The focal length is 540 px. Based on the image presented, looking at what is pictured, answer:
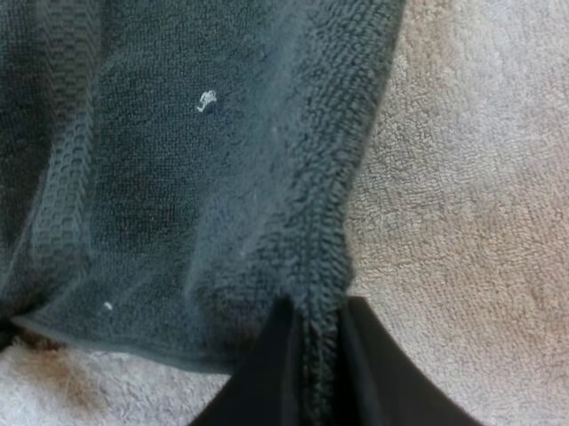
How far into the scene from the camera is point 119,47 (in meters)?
0.172

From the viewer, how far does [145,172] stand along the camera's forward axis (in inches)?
6.73

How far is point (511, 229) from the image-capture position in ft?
0.721

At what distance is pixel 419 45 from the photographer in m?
0.234

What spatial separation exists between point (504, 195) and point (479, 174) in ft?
0.043

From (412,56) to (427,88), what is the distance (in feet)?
0.051

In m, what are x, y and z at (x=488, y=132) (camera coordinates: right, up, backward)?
(0.081, 0.037, -0.225)

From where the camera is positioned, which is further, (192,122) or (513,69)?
(513,69)

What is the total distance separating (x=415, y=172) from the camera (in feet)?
0.752

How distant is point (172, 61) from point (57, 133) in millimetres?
43

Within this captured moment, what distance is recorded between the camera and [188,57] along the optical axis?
172 millimetres

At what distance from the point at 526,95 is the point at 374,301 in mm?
105

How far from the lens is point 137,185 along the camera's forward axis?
0.171 m

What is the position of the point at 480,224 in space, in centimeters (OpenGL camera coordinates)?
(7.7, -0.1, -22.2)

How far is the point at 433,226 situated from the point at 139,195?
0.121 m

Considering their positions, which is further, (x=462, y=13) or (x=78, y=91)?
(x=462, y=13)

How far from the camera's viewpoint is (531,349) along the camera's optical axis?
215mm

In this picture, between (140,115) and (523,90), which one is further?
(523,90)

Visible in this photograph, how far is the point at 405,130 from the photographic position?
232 millimetres

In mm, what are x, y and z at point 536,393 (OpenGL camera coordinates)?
(96, -67, -213)

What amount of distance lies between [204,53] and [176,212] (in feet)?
0.168
